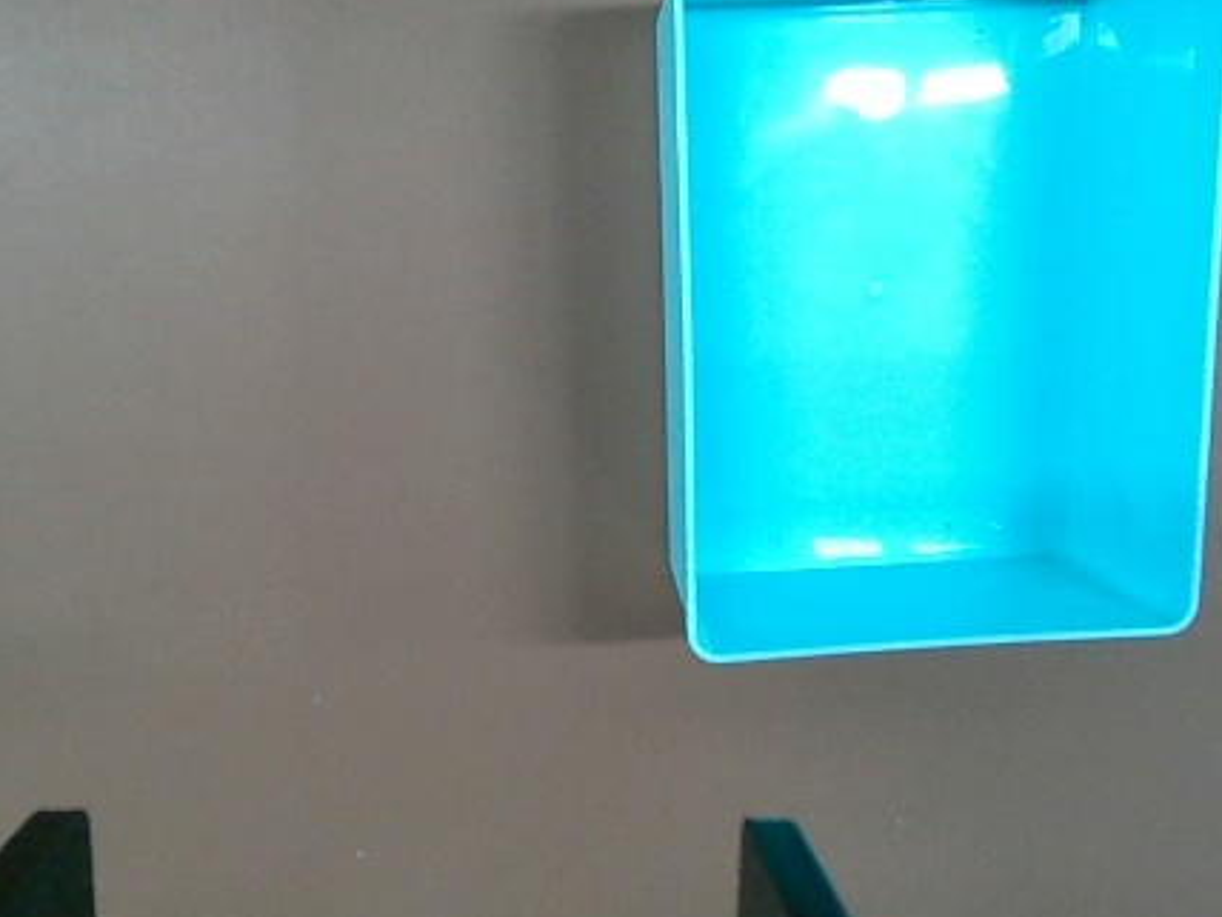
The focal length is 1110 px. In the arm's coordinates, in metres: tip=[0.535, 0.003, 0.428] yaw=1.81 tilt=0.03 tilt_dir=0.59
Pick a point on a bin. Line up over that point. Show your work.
Bin: at (672, 318)
Where the gripper would land: (463, 429)
Gap right in the image ≈ 0.105 m
Gap up in the image ≈ 0.060 m
Image right, in the arm's axes = (cos(yaw), sin(yaw)) = (cos(1.81), sin(1.81)) = (-0.237, 0.972)
Image up, in the arm's axes = (-sin(yaw), cos(yaw)) = (-0.972, -0.237)
Move = gap right × image right + gap up × image up = 0.105 × (-0.237, 0.972) + 0.060 × (-0.972, -0.237) = (-0.083, 0.088) m
New position = tip + move = (0.535, 0.003) + (-0.083, 0.088) = (0.452, 0.091) m
Length of the move = √((-0.083)² + 0.088²) = 0.121 m
Lined up already (within 0.02 m)? 0.121 ≥ 0.02, so no
